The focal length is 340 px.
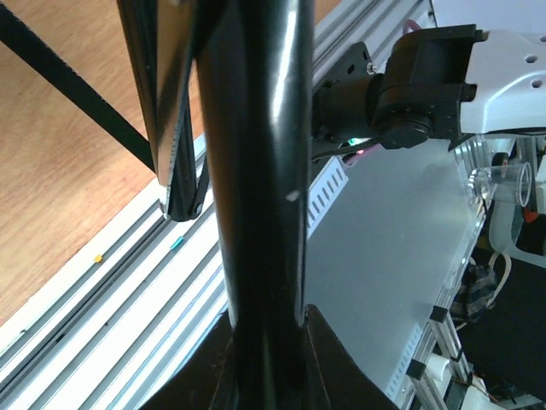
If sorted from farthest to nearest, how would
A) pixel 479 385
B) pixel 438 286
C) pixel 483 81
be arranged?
pixel 479 385 → pixel 438 286 → pixel 483 81

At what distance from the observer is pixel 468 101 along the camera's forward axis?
0.24 meters

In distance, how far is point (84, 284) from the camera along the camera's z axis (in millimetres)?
227

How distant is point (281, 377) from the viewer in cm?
7.3

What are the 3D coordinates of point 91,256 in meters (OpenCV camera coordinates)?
(-0.123, 0.037, 0.229)

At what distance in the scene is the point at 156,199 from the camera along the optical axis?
0.842 feet

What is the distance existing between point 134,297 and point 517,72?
0.32 metres

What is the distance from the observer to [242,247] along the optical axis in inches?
2.36

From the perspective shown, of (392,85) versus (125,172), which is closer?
(125,172)

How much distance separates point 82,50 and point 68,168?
76 millimetres

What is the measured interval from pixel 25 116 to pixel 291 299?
210 millimetres

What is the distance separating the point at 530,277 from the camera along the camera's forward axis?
1.18 m

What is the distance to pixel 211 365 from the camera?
6.3 cm

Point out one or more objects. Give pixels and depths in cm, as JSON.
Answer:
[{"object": "stand", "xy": [257, 189], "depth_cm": 5.4}, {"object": "rail", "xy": [112, 299], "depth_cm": 24.0}]

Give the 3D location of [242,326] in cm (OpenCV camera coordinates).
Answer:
(-0.6, 2.6, 6.9)

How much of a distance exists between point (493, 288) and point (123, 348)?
131.4cm

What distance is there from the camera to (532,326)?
1.07m
